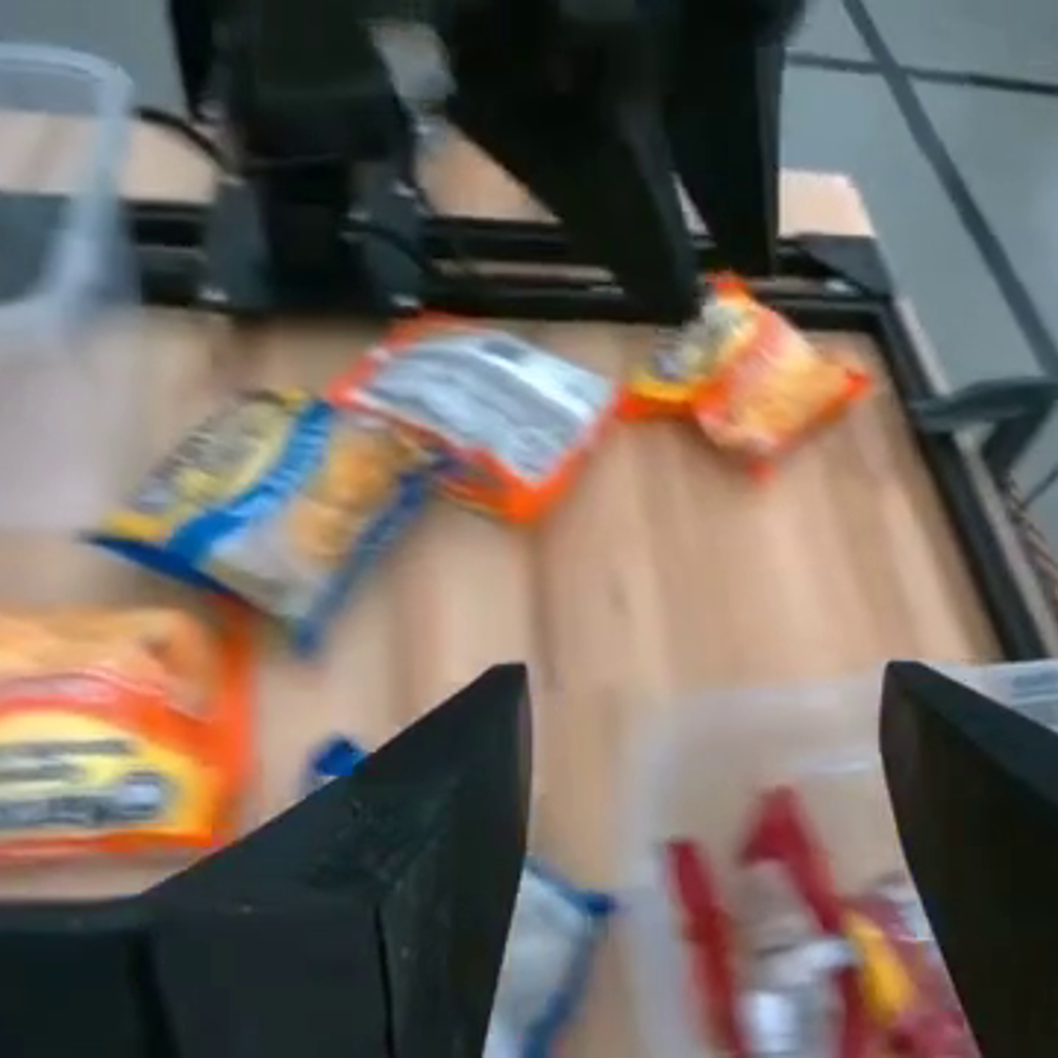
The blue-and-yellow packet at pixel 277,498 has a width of 10.3 cm.
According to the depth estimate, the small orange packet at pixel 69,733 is 36.6 cm from the camera.
